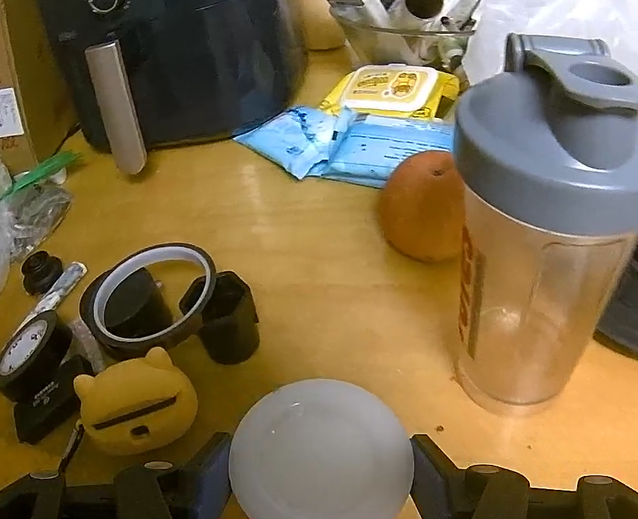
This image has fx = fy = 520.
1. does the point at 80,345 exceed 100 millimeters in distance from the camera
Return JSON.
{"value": true}
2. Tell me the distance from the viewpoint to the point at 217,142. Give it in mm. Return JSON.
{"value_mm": 545}
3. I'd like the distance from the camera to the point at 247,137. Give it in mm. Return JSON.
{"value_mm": 525}
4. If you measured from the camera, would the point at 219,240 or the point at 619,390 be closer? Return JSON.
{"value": "point at 619,390"}
